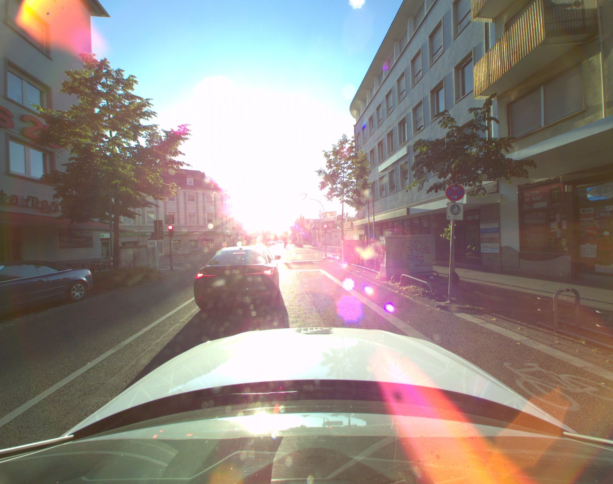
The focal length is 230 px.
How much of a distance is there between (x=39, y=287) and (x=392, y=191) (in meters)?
19.1

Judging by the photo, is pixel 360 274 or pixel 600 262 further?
pixel 360 274

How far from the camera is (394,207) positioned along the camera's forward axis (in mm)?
17837

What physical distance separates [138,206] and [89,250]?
4260 millimetres

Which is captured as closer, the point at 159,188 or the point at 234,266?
the point at 234,266

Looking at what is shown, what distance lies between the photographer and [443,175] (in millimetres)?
6429

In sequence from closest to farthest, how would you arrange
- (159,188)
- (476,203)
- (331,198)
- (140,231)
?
(476,203) < (159,188) < (331,198) < (140,231)

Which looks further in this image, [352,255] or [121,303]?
[352,255]

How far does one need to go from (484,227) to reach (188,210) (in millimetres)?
40606

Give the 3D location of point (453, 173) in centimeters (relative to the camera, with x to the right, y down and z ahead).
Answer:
(372, -172, 598)

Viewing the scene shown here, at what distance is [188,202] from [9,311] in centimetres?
3717

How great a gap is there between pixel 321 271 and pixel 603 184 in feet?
31.7

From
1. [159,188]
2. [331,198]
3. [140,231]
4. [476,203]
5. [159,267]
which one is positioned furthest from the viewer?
[140,231]

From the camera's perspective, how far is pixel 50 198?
1099 cm

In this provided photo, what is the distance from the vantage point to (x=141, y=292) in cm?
801

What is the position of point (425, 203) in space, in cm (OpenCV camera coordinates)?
(579, -184, 1157)

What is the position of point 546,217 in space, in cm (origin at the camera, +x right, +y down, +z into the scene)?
(798, -78, 778)

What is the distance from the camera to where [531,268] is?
27.1 ft

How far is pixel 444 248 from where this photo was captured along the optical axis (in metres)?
13.4

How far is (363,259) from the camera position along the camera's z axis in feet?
41.9

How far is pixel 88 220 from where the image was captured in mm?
10087

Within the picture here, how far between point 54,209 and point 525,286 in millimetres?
19199

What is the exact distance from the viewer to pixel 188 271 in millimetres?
14017
